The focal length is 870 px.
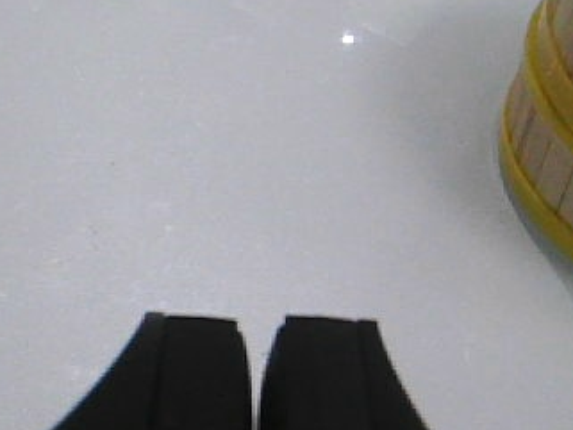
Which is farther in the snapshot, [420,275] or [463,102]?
[463,102]

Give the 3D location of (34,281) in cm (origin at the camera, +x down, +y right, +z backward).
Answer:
(2.9, -11.2, -38.6)

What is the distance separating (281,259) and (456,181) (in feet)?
0.34

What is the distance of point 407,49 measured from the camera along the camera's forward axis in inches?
20.44

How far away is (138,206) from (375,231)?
4.51 inches

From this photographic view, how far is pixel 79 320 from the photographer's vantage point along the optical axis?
1.226 feet

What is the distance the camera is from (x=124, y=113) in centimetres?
46.7

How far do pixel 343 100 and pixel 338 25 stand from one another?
7.2 centimetres

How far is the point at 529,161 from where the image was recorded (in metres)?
0.42

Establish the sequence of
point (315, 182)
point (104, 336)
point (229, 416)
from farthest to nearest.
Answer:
point (315, 182) > point (104, 336) > point (229, 416)

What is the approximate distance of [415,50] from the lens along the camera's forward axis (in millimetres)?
518

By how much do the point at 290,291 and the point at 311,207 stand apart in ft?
0.17

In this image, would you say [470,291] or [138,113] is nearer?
[470,291]

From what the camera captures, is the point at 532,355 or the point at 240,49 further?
the point at 240,49

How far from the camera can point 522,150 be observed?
429 millimetres

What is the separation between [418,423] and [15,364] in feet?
0.96

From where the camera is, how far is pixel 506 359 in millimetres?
372

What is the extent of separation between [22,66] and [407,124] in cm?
21.9

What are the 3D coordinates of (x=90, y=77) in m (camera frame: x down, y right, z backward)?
(-0.077, -0.111, -0.487)

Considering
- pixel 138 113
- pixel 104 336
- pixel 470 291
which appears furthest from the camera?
pixel 138 113

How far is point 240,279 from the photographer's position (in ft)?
1.29

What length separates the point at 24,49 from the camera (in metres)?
0.50

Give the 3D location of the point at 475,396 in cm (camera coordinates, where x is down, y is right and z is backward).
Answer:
(7.3, 7.6, -35.9)
